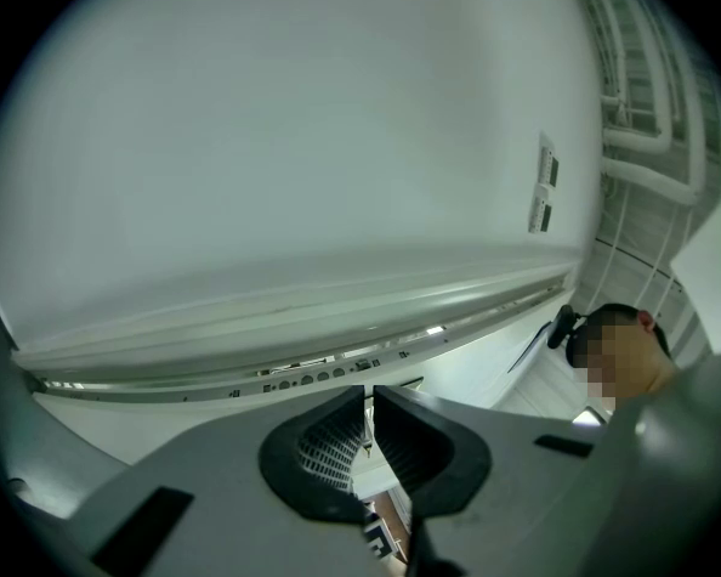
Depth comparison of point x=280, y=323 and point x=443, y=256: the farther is point x=443, y=256.
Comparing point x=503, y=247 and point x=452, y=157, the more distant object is point x=503, y=247.
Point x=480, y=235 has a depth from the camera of 10 inches.
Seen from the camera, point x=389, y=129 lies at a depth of 6 inches.
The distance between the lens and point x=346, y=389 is 4 inches.
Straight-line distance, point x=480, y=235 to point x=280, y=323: 13 inches.
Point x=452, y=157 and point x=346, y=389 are 11 inches apart.
